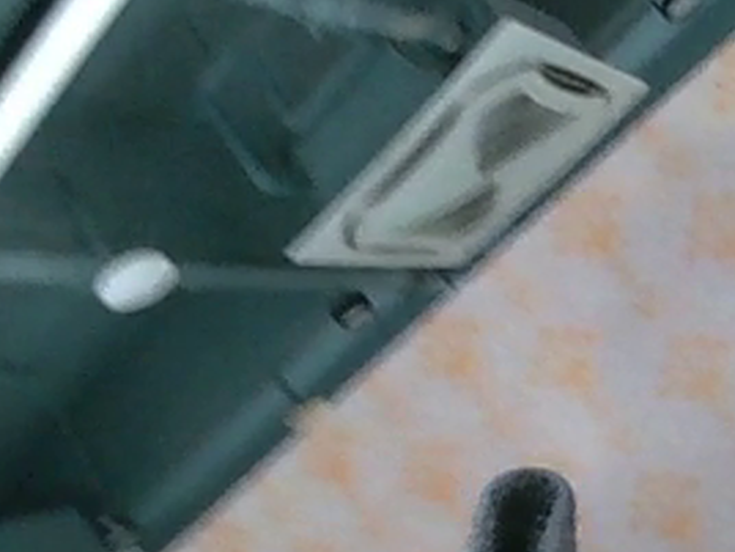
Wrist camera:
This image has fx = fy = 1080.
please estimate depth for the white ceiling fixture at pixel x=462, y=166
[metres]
3.239 m from the camera.

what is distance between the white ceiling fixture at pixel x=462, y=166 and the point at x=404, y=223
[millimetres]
Around 266 mm, point to point.

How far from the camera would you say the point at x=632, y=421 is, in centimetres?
It's roughly 71.2 cm from the lens.

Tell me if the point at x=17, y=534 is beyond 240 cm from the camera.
yes

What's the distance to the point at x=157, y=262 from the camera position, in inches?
It's 130.4 in away.

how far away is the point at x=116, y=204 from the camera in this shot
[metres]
Estimated at 3.458 m.

